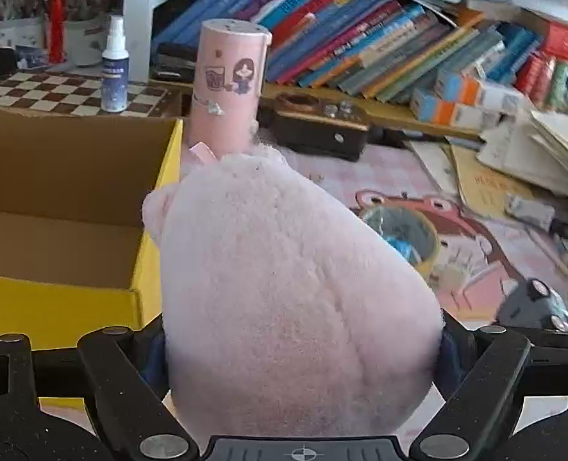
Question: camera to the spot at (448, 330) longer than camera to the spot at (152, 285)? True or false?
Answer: false

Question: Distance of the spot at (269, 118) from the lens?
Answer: Approximately 25.7 inches.

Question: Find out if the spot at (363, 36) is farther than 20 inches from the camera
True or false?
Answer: true

